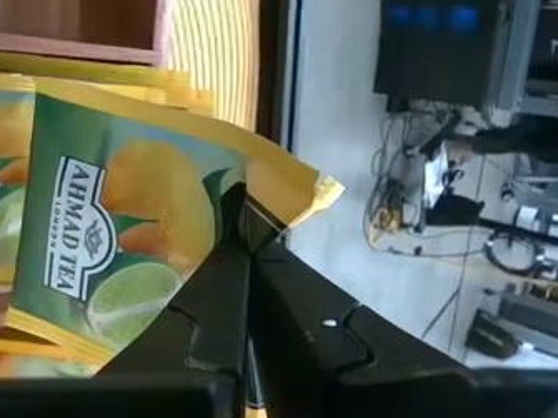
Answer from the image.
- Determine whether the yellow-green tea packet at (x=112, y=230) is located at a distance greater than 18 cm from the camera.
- No
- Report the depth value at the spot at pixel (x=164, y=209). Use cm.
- 12.1 cm
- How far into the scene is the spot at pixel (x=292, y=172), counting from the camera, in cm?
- 10.4 cm
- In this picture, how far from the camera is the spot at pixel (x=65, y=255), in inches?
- 5.2 in
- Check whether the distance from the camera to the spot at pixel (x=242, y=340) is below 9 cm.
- Yes
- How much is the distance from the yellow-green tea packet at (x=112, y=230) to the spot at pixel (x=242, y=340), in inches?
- 2.8 in
